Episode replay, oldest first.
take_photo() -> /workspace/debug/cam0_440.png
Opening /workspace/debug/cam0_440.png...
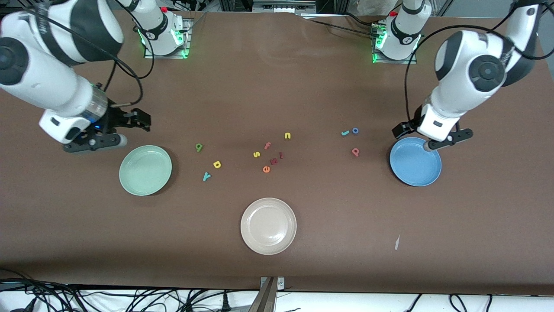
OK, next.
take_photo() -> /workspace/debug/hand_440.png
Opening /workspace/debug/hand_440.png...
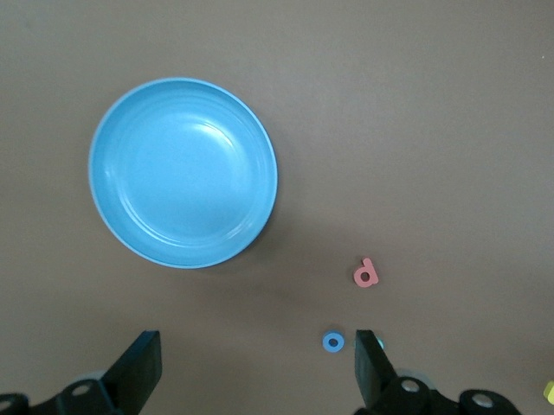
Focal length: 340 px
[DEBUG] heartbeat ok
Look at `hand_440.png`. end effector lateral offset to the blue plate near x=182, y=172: left 96 mm
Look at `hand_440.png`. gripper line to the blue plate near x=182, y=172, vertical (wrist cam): up 87 mm
